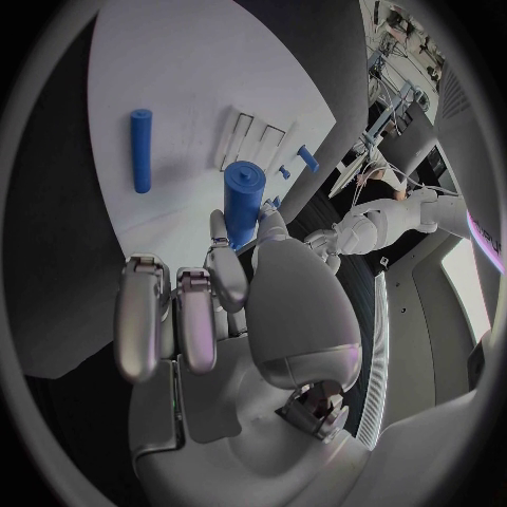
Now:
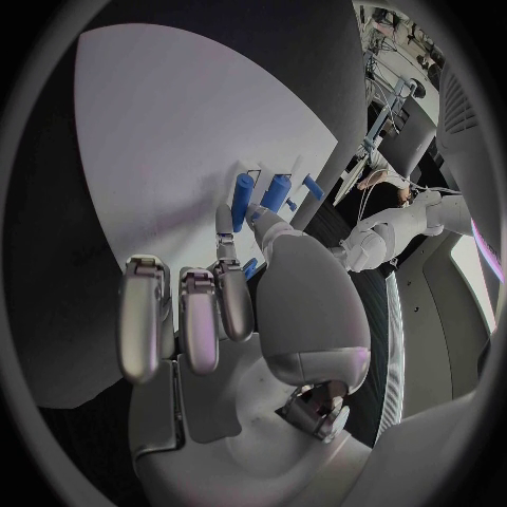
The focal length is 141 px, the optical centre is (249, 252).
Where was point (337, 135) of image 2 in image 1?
[336, 115]
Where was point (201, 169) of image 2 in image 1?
[194, 103]
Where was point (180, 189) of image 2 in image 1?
[172, 119]
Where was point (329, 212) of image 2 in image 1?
[323, 204]
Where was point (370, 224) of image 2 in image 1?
[363, 209]
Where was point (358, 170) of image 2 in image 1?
[356, 166]
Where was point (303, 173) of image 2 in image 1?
[299, 142]
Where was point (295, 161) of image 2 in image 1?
[291, 125]
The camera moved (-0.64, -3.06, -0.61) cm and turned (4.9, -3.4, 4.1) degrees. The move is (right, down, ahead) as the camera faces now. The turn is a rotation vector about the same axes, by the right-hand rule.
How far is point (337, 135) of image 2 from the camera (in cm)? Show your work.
In image 1: (336, 115)
Lens distortion: too large to triangulate
Depth by eye ≈ 23.8 cm
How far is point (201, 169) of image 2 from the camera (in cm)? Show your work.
In image 1: (194, 103)
Lens distortion: too large to triangulate
Depth by eye ≈ 9.6 cm
